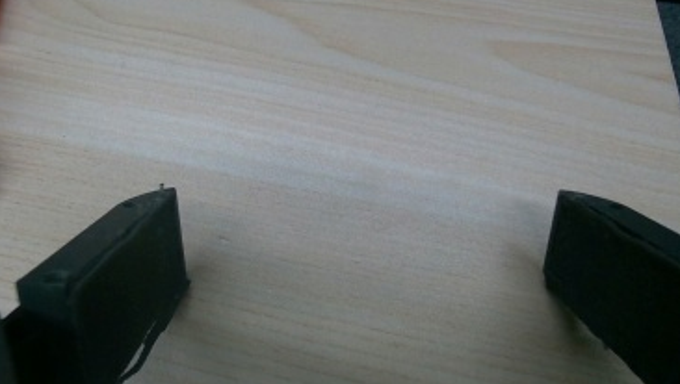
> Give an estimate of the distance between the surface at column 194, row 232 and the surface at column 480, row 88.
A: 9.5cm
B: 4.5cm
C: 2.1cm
A: 9.5cm
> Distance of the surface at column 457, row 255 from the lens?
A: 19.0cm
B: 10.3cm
B: 10.3cm
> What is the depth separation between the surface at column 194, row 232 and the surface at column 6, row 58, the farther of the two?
2.5cm
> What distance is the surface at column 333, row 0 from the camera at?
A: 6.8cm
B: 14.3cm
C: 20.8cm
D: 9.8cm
B: 14.3cm
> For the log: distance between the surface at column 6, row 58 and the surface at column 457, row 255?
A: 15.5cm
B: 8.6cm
A: 15.5cm
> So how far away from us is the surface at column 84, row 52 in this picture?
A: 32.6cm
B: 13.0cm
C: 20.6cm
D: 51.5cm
B: 13.0cm
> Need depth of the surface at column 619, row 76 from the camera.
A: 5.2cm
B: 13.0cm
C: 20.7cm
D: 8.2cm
B: 13.0cm
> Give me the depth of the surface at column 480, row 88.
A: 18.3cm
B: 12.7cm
B: 12.7cm
